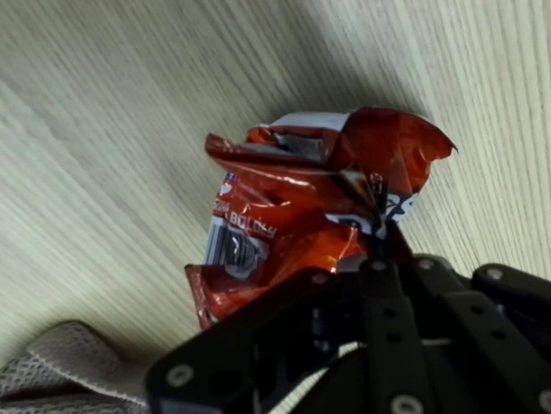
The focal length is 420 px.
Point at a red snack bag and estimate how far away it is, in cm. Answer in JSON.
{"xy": [322, 164], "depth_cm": 15.5}
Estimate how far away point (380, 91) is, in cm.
19.8
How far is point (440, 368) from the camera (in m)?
0.087
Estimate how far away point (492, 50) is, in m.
0.194
